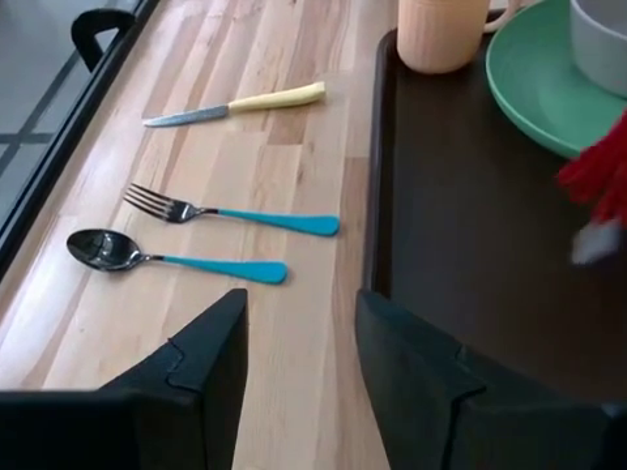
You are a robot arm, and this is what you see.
Only counting the approach direction, the spoon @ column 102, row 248 is forward of the fingertip plane by 10 inches.
Only counting the approach direction, the fork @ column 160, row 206 is forward of the fingertip plane by 12 inches.
The lateral shift required before the jaws line up with the spoon is 6 inches left.
